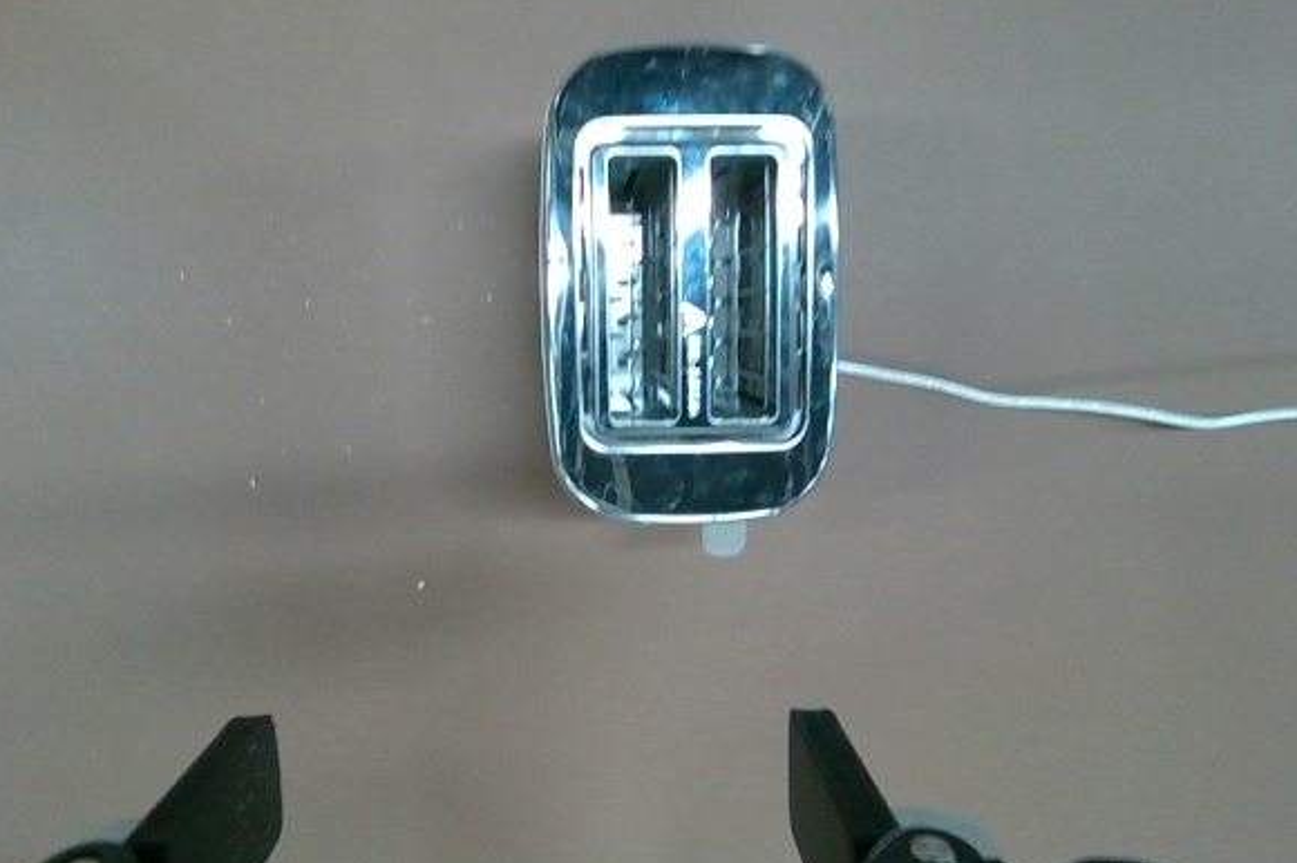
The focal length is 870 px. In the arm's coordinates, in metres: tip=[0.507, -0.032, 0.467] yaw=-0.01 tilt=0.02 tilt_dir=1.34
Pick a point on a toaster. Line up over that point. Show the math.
Toaster: at (692, 323)
Where the gripper would land: (563, 473)
Error right in the image ~ 0.068 m
Error up in the image ~ 0.078 m
Image right, in the arm's axes = (cos(yaw), sin(yaw)) = (cos(-0.01), sin(-0.01)) = (1.000, -0.010)
Image up, in the arm's axes = (-sin(yaw), cos(yaw)) = (0.010, 1.000)
Move = error right * image right + error up * image up = 0.068 * (1.000, -0.010) + 0.078 * (0.010, 1.000) = (0.069, 0.077) m
Goal = tip + move = (0.507, -0.032) + (0.069, 0.077) = (0.576, 0.045) m
Distance to move = sqrt(0.069**2 + 0.077**2) = 0.103 m
Lined up before moving (within 0.02 m)? 0.103 >= 0.02, so no
